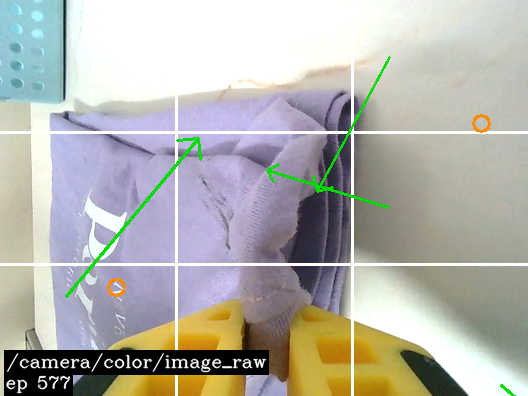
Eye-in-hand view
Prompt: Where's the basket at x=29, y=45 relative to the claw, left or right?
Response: Left

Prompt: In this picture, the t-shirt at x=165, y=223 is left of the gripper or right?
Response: Left

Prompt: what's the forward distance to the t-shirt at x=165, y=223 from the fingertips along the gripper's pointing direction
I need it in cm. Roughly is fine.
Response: 8 cm

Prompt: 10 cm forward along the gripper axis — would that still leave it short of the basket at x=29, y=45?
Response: Yes

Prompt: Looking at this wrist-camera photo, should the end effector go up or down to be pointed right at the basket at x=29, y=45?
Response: Up

